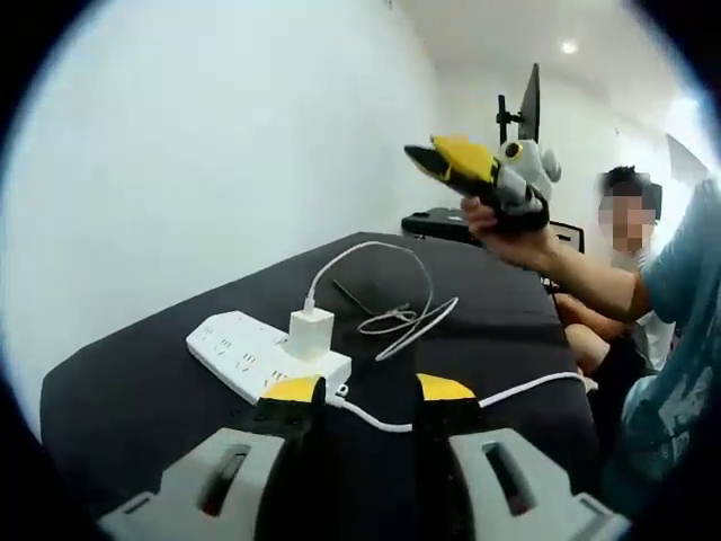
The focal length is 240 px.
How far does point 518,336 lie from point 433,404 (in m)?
0.31

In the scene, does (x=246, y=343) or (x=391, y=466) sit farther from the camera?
(x=246, y=343)

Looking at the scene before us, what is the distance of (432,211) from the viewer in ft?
6.25

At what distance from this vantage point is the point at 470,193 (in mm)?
235

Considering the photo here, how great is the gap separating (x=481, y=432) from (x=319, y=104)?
834mm

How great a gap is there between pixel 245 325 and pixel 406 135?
140.0 centimetres

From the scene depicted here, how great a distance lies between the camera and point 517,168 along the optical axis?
216 millimetres

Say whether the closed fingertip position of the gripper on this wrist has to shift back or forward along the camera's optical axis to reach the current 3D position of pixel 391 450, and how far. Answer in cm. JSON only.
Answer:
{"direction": "forward", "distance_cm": 3.6}

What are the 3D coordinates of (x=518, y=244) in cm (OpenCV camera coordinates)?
(18.9, -3.4, 24.6)

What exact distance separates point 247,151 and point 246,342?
17.53 inches

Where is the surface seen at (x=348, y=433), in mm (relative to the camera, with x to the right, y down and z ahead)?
(-14, 144, 178)

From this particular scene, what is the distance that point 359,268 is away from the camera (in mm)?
585

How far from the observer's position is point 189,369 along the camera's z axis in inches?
8.93

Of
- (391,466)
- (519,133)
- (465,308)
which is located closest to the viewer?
(391,466)

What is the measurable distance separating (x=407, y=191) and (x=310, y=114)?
3.051 ft

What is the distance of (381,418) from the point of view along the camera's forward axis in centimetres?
19.5

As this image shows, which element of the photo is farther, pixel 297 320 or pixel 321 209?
pixel 321 209

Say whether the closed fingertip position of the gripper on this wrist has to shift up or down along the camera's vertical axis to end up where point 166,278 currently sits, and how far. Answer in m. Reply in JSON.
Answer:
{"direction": "up", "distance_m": 0.037}

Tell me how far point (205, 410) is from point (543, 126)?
318.3 centimetres

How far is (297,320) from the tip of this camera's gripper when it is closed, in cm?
11.5

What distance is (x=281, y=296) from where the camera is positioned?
0.43 m

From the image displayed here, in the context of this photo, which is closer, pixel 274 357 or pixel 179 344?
pixel 274 357

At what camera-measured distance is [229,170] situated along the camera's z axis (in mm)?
435

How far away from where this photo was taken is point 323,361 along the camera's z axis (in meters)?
0.23

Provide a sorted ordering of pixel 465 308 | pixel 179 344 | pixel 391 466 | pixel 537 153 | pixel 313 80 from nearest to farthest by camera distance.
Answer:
pixel 391 466 → pixel 537 153 → pixel 179 344 → pixel 465 308 → pixel 313 80

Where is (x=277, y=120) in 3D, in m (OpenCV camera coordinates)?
(-0.228, -0.402, 0.507)

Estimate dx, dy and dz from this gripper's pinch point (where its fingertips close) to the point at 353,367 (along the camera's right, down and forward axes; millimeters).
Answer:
(-10, 62, 140)
